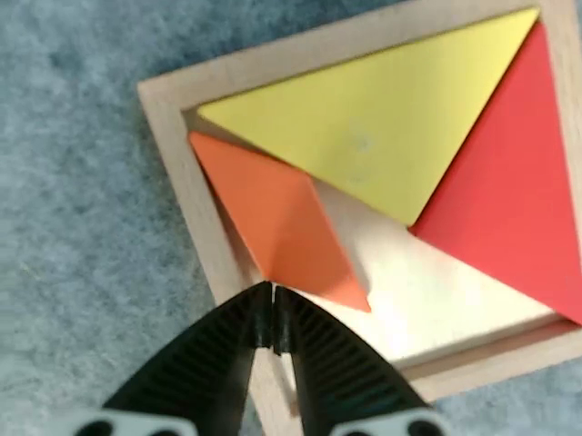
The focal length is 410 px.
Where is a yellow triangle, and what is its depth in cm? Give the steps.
Pixel: (382, 136)
Opposite edges: (365, 56), (415, 220)
Span in pixels = √((415 − 365)² + (220 − 56)²) = 171 px
Physical span ≈ 4.7 cm
Depth = focal length × physical span ÷ span in pixels = 410 × 4.7 ÷ 171 = 11.3 cm
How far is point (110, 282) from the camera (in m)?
0.128
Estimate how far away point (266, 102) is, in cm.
11.0
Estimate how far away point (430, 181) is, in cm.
11.6
